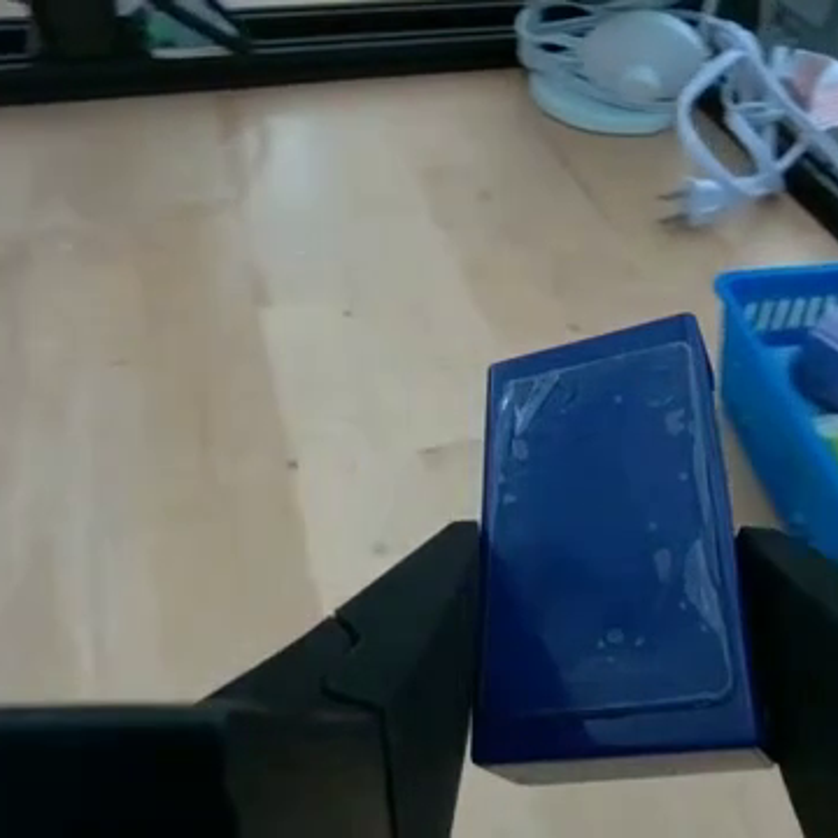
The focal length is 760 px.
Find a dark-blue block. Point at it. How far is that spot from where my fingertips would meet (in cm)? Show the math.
Where the fingertips would meet: pixel (604, 546), depth: about 10.9 cm
Dark-blue block: pixel (613, 629), depth: about 9.1 cm
Forward = object depth - fingertip depth = 9.1 - 10.9 = -1.8 cm
Right of the fingertips: about -0.1 cm
Down from the fingertips: about 0.7 cm
Distance = sqrt(forward^2 + right^2 + down^2) = sqrt((-1.8)^2 + (-0.1)^2 + 0.7^2) = 1.9 cm
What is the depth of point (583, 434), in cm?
10.8
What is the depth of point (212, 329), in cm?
32.2
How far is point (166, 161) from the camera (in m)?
0.402
